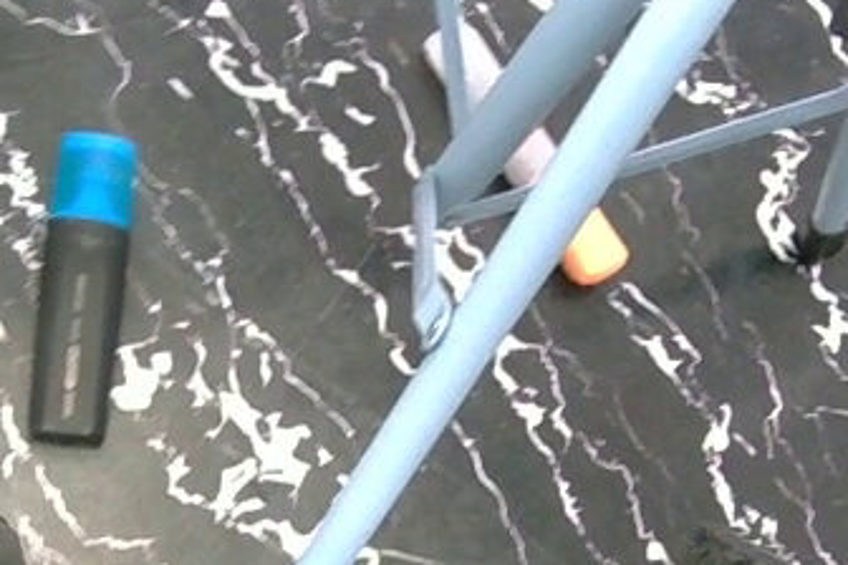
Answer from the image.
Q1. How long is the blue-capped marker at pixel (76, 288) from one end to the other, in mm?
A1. 107

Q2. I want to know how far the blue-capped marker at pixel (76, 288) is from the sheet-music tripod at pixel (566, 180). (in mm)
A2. 189

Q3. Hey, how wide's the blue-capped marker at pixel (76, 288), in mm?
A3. 27

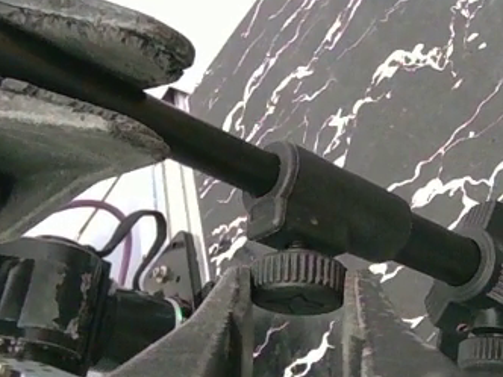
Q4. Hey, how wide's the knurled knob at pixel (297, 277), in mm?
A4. 19

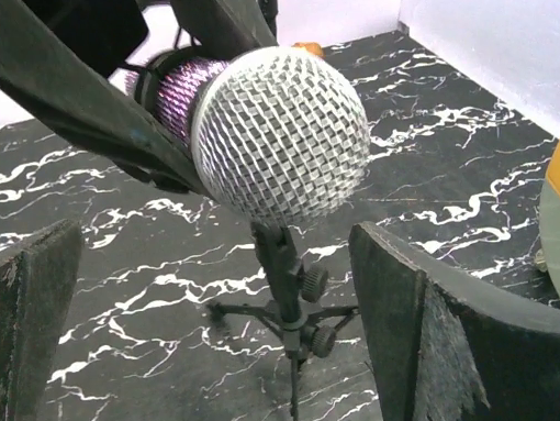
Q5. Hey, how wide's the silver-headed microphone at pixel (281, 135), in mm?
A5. 48

